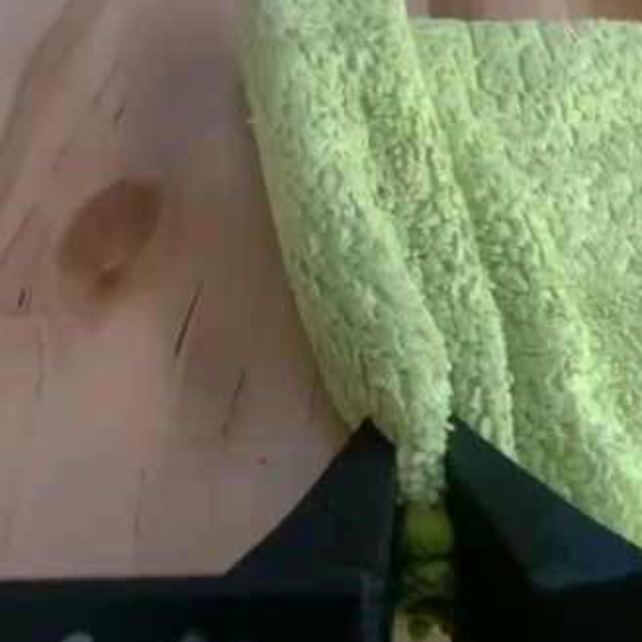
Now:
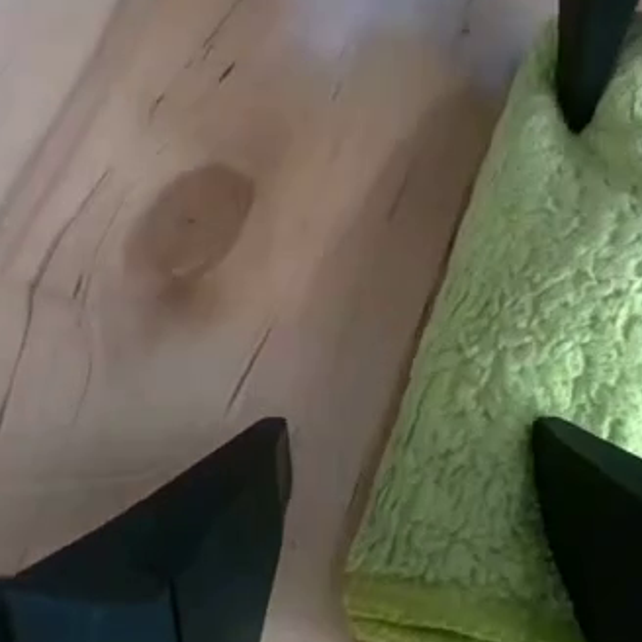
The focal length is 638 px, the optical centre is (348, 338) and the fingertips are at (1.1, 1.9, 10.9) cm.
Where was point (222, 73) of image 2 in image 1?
[114, 115]
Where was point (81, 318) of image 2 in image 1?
[28, 321]
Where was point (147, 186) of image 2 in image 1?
[67, 211]
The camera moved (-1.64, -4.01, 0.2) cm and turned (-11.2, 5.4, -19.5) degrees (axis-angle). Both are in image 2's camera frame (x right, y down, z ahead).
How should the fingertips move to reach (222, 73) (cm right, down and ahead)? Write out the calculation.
Match in image 1: (114, 115)
Lens distortion: small
Corrected for the turn = (114, 115) rotated by (11.2, -5.4, 19.5) degrees = (140, -136)
Parallax in y = -136 - 73 = -209 px
Pixels from centre = -136 - 338 = -474 px
Depth = (focal length * move down - pixels from centre * move ahead) / parallax = (638 * (-4.01) - (-474) * 0.2) / (-209) = (-2558.38 - (-94.8)) / (-209) = -2463.58 / (-209) = 11.8 cm
Right of the camera = (x - centre x) * depth / focal length = (222 - 348) * 11.8 / 638 = -2.3 cm
Down from the camera = (y - centre y) * depth / focal length = (73 - 338) * 11.8 / 638 = -4.9 cm
From the fingertips = (right, down, depth) - fingertips = (-2.3, -4.9, 11.8) - (1.1, 1.9, 10.9) = (-3.4, -6.8, 0.9) cm
Between the fingers? no
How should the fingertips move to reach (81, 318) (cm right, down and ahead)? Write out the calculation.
Match in image 1: (28, 321)
Lens distortion: small
Corrected for the turn = (28, 321) rotated by (11.2, -5.4, 19.5) degrees = (-17, 63)
Parallax in y = 63 - 318 = -255 px
Pixels from centre = 63 - 338 = -275 px
Depth = (focal length * move down - pixels from centre * move ahead) / parallax = (638 * (-4.01) - (-275) * 0.2) / (-255) = (-2558.38 - (-55)) / (-255) = -2503.38 / (-255) = 9.8 cm
Right of the camera = (x - centre x) * depth / focal length = (81 - 348) * 9.8 / 638 = -4.1 cm
Down from the camera = (y - centre y) * depth / focal length = (318 - 338) * 9.8 / 638 = -0.3 cm
From the fingertips = (right, down, depth) - fingertips = (-4.1, -0.3, 9.8) - (1.1, 1.9, 10.9) = (-5.2, -2.2, -1.1) cm
Between the fingers? no
